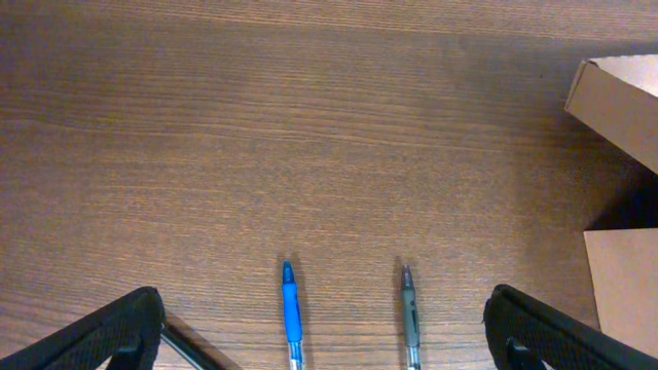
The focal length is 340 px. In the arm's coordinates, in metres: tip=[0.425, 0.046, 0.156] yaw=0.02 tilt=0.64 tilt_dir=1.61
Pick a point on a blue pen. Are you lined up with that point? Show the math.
Blue pen: pixel (291, 302)
Going straight down, the gripper lands at: (331, 268)
Error right in the image ≈ -0.029 m
Error up in the image ≈ -0.023 m
Image right, in the arm's axes = (cos(yaw), sin(yaw)) = (cos(0.02), sin(0.02)) = (1.000, 0.020)
Image up, in the arm's axes = (-sin(yaw), cos(yaw)) = (-0.020, 1.000)
Move = error right × image right + error up × image up = -0.029 × (1.000, 0.020) + (-0.023) × (-0.020, 1.000) = (-0.029, -0.024) m
New position = tip + move = (0.425, 0.046) + (-0.029, -0.024) = (0.396, 0.022) m
Length of the move = √((-0.029)² + (-0.024)²) = 0.038 m
Lined up (within 0.02 m)? 0.038 ≥ 0.02, so no
